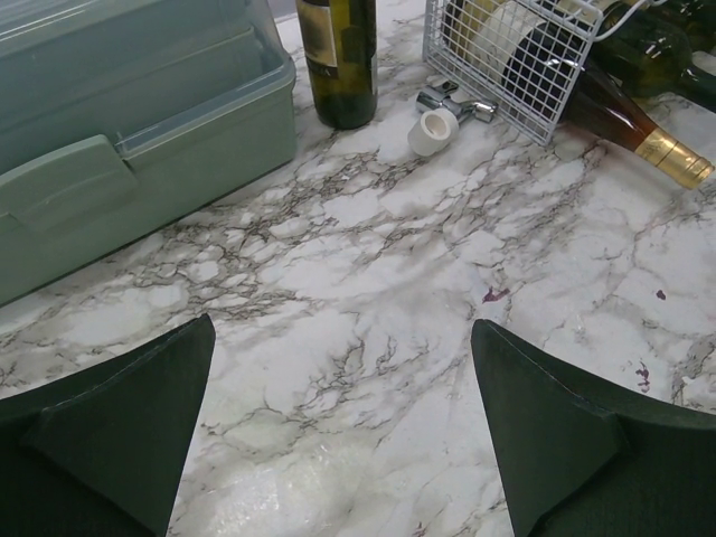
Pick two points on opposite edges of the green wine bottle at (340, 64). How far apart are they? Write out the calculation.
Actual span ≈ 6.8 cm
Endpoints: (308, 64), (375, 64)
Span in pixels = 375 - 308 = 67 px
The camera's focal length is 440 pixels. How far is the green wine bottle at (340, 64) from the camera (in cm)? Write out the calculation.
Distance = focal length · actual span / span in pixels = 440 · 6.8 / 67 = 44.7 cm
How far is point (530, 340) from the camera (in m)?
0.374
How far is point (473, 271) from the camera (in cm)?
40.9
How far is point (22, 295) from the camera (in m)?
0.417
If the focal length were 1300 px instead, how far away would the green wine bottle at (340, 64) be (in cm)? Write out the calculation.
Distance = focal length · actual span / span in pixels = 1300 · 6.8 / 67 = 131.9 cm
